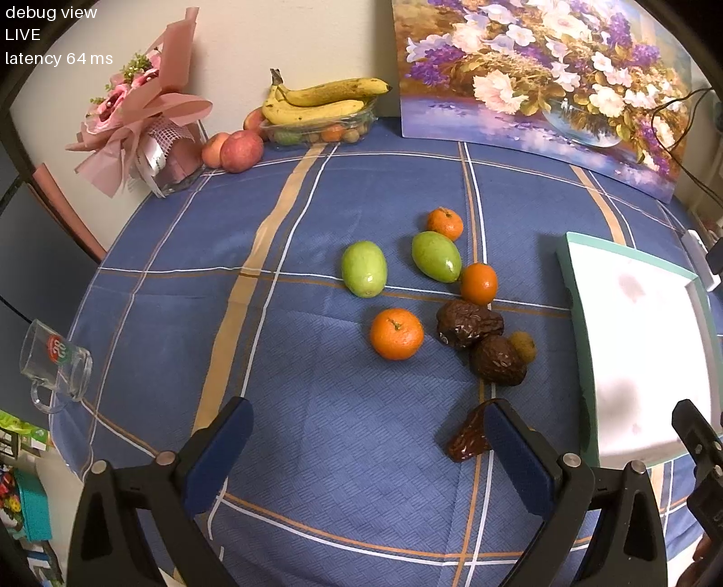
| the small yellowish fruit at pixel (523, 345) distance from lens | 18.5 cm |
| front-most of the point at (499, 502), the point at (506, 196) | the point at (499, 502) |
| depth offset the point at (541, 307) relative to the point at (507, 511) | 7.2 cm |
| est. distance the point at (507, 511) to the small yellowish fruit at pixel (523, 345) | 12.7 cm |
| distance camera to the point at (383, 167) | 32.9 cm |
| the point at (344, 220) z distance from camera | 28.8 cm |
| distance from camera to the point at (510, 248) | 24.9 cm |
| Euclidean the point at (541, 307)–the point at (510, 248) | 7.1 cm |
